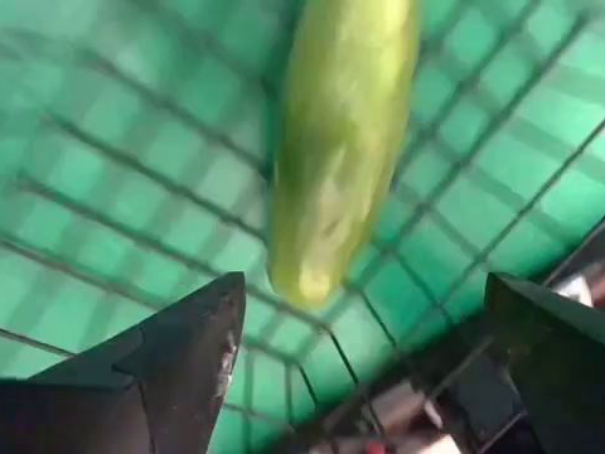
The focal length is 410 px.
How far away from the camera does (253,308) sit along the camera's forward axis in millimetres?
220

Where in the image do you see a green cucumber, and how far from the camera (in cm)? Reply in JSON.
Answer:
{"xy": [338, 139], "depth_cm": 14.9}

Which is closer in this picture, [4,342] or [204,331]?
[204,331]

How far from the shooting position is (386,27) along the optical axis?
0.445ft

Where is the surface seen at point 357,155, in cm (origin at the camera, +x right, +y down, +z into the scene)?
(2.1, -2.7, 15.2)

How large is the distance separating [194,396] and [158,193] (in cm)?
12.8

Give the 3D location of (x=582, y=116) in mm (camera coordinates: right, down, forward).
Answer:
(146, -57, 200)

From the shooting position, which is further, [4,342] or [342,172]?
[4,342]

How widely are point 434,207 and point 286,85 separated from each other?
0.103 meters

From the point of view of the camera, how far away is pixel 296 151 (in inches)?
6.11

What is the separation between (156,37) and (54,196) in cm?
8.0

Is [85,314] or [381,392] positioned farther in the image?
[381,392]

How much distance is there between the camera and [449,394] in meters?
0.234

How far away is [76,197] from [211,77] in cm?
7.8

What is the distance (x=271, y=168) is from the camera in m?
0.192

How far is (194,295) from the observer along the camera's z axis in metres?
0.091

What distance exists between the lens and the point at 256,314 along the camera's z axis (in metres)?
0.221

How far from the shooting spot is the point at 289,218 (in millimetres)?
166
